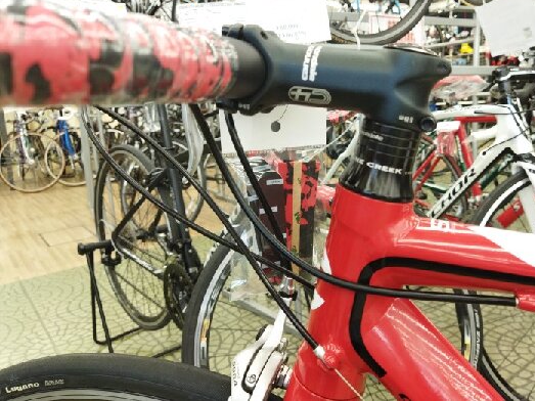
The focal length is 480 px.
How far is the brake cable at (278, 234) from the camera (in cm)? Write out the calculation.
Edge pixels: (190, 103), (493, 304)
True size ≈ 19.5 cm
Apparent size = √((493 - 190)² + (304 - 103)²) = 364 px
Depth = focal length × true size / apparent size = 480 × 19.5 / 364 = 25.7 cm
